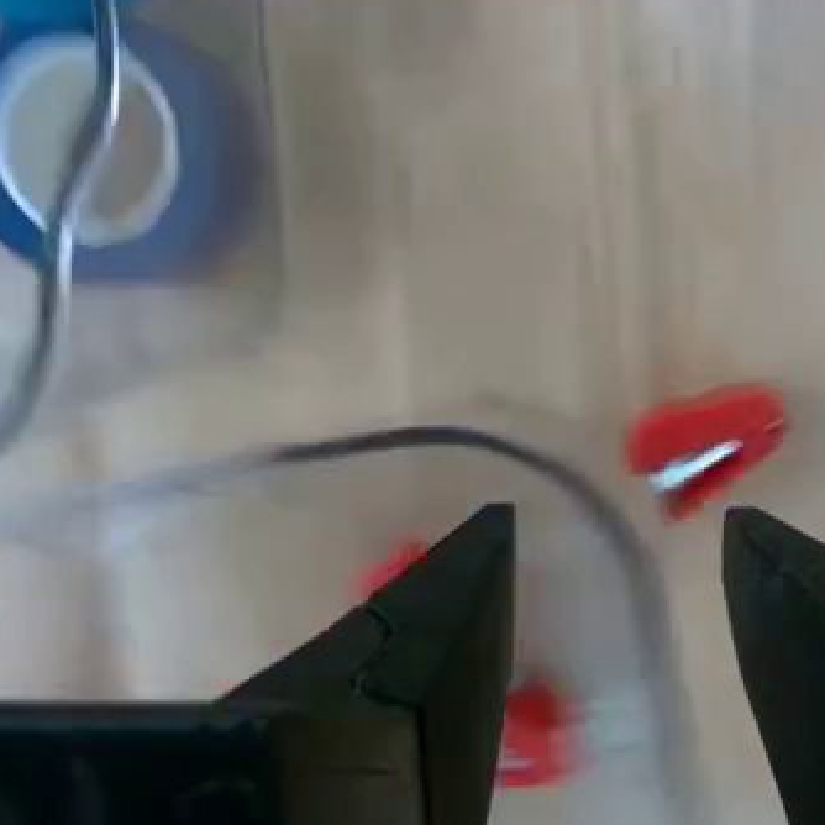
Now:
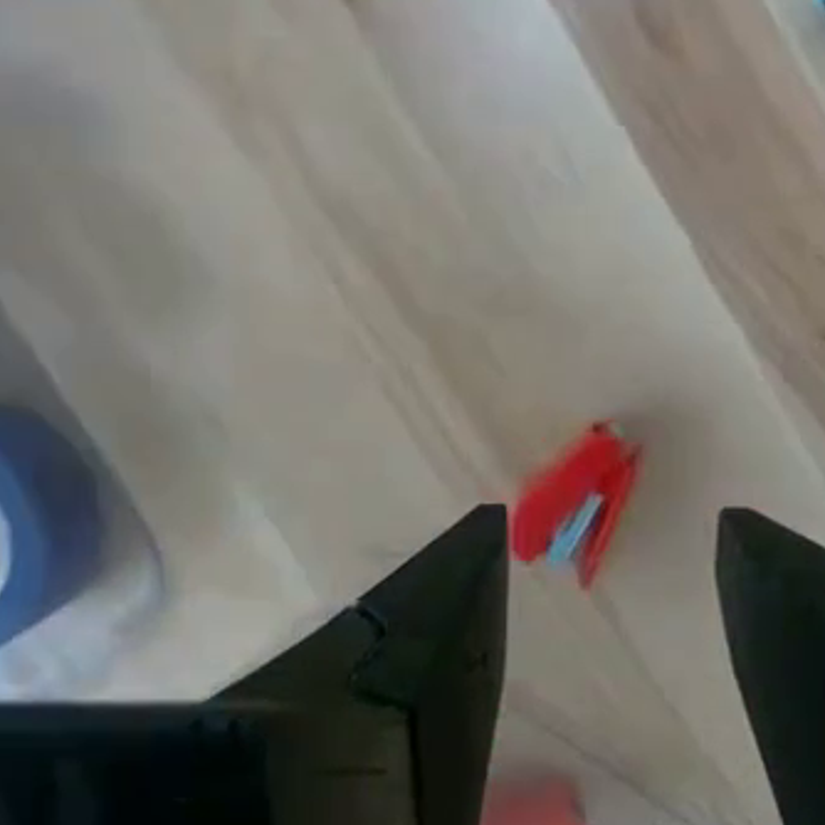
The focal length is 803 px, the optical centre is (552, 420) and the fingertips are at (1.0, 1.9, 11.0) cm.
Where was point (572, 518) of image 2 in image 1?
[694, 456]
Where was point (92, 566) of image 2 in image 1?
[217, 261]
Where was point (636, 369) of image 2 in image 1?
[819, 352]
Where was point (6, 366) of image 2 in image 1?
[233, 26]
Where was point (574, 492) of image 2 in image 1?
[707, 435]
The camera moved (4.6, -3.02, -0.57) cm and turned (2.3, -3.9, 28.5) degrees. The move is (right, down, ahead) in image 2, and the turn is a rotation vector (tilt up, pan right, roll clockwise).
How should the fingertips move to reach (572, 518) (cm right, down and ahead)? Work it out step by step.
Same point in image 1: (694, 456)
Lens distortion: small
Corrected for the turn = (694, 456) rotated by (-2.3, 3.9, -28.5) degrees = (757, 401)
Parallax in x = 757 - 572 = 185 px
Pixels from centre = 757 - 552 = 205 px
Depth = (focal length * move right - pixels from centre * move ahead) / parallax = (803 * 4.6 - 205 * (-0.57)) / 185 = (3693.8 - (-116.85)) / 185 = 3810.65 / 185 = 20.6 cm
Right of the camera = (x - centre x) * depth / focal length = (572 - 552) * 20.6 / 803 = 0.5 cm
Down from the camera = (y - centre y) * depth / focal length = (518 - 420) * 20.6 / 803 = 2.5 cm
From the fingertips = (right, down, depth) - fingertips = (0.5, 2.5, 20.6) - (1.0, 1.9, 11.0) = (-0.5, 0.6, 9.6) cm
Between the fingers? no
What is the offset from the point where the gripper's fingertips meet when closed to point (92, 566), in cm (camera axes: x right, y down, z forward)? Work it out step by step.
Same point in image 1: (217, 261)
Lens distortion: small
Corrected for the turn = (217, 261) rotated by (-2.3, 3.9, -28.5) degrees = (252, 457)
Parallax in x = 252 - 92 = 160 px
Pixels from centre = 252 - 552 = -300 px
Depth = (focal length * move right - pixels from centre * move ahead) / parallax = (803 * 4.6 - (-300) * (-0.57)) / 160 = (3693.8 - 171) / 160 = 3522.8 / 160 = 22.0 cm
Right of the camera = (x - centre x) * depth / focal length = (92 - 552) * 22.0 / 803 = -12.6 cm
Down from the camera = (y - centre y) * depth / focal length = (566 - 420) * 22.0 / 803 = 4.0 cm
From the fingertips = (right, down, depth) - fingertips = (-12.6, 4.0, 22.0) - (1.0, 1.9, 11.0) = (-13.6, 2.1, 11.0) cm
Between the fingers? no
